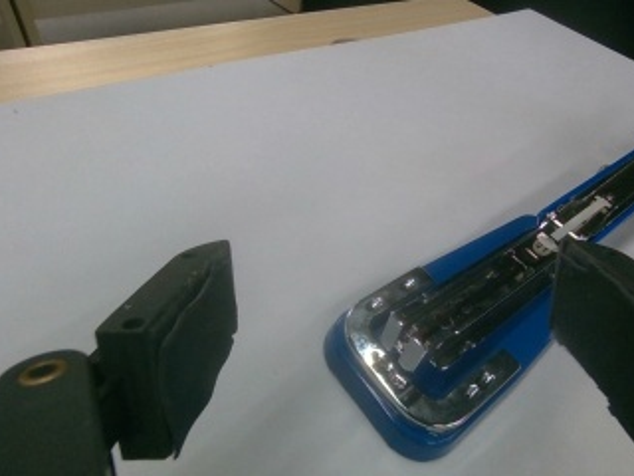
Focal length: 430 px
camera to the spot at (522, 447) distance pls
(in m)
0.143 m
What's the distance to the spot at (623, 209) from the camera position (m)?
0.190 m
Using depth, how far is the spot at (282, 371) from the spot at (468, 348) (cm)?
6.4 cm
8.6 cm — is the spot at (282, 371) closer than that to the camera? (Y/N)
N
